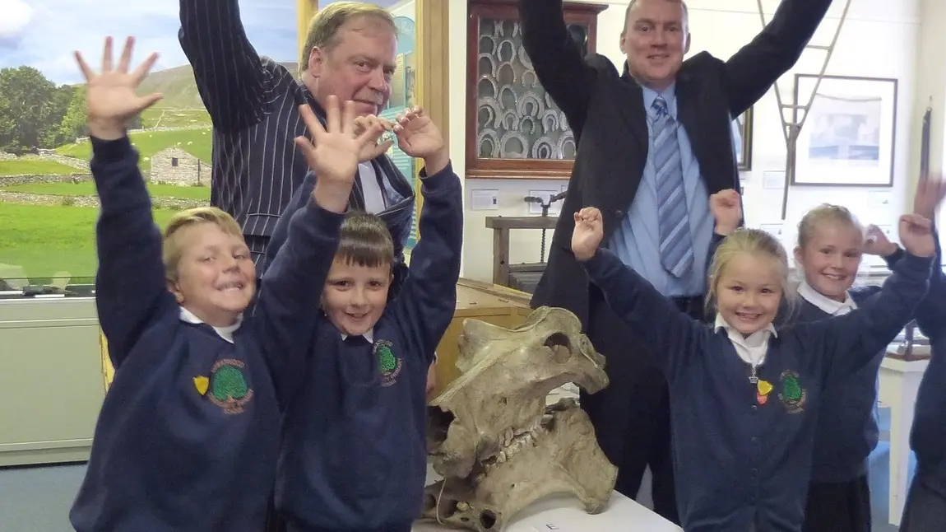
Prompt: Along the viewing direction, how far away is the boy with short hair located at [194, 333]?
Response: 2.19 metres.

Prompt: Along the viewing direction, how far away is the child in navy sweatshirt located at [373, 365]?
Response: 2.35 metres.

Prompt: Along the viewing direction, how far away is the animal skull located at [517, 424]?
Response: 2.60 metres.

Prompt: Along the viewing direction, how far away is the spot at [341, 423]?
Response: 2.31 metres.

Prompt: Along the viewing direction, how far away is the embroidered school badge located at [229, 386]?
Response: 2.19 metres.

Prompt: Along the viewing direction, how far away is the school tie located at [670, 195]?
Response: 2.71 metres.

